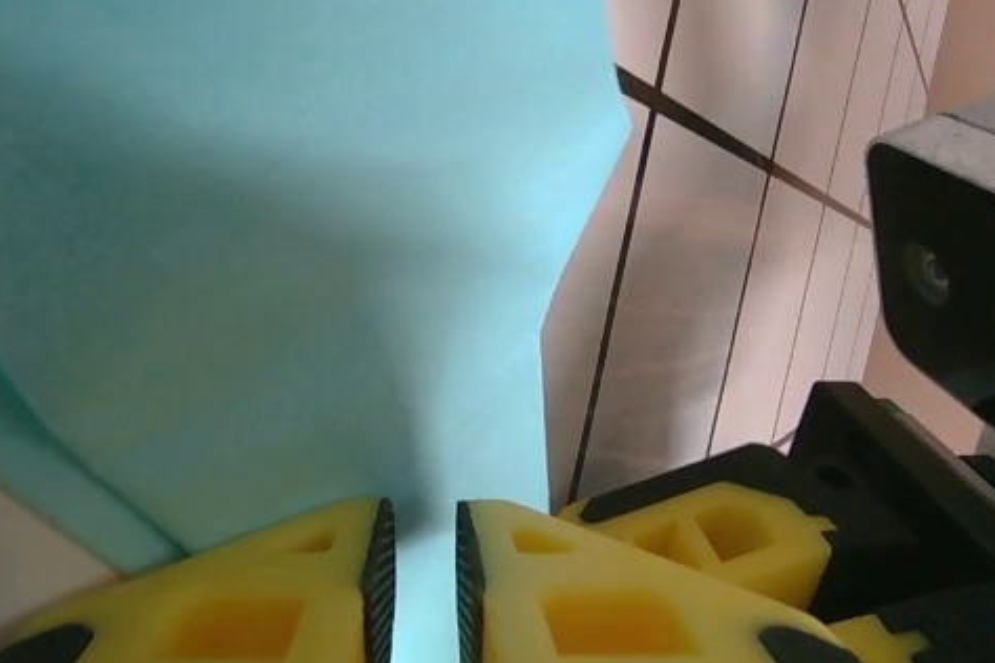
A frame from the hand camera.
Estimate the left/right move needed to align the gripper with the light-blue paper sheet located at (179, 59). It's 2.0 cm to the left.
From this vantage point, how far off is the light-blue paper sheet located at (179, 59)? That's 6.7 cm.
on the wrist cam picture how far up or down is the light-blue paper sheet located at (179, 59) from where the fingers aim Move 5.5 cm up.
